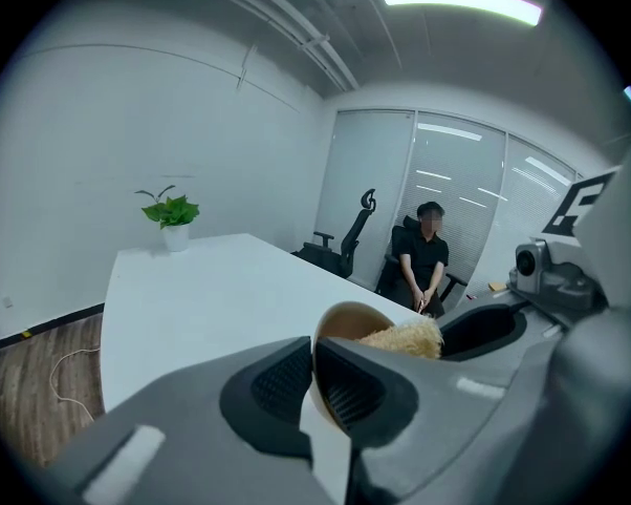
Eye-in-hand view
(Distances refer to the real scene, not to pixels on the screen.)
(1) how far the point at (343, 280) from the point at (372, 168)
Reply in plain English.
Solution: The estimated distance from the point at (372, 168) to the point at (343, 280) is 1.7 m.
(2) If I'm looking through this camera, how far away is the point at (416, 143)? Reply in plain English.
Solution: Along the camera's viewing axis, the point at (416, 143) is 1.4 m out.
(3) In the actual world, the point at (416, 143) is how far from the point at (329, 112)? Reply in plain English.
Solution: The estimated distance from the point at (329, 112) to the point at (416, 143) is 1.2 m.
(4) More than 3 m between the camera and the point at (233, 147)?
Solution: No
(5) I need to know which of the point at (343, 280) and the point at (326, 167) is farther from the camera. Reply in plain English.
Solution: Between the point at (326, 167) and the point at (343, 280), the one that lies farther from the camera is the point at (326, 167).
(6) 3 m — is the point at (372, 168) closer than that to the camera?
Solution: Yes
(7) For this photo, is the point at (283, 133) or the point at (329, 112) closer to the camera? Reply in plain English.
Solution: Between the point at (329, 112) and the point at (283, 133), the nearer to the camera turns out to be the point at (283, 133).
